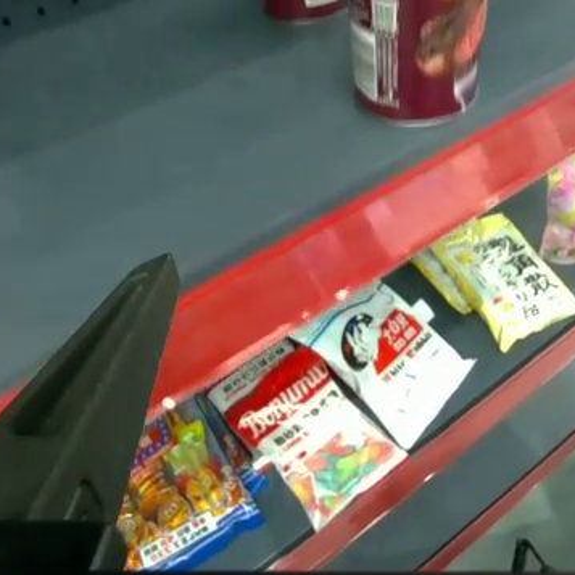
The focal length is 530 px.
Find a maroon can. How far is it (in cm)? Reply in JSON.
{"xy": [416, 34], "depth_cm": 23.0}
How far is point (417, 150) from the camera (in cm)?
25.2
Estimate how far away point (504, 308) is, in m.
0.673
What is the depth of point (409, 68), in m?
0.244
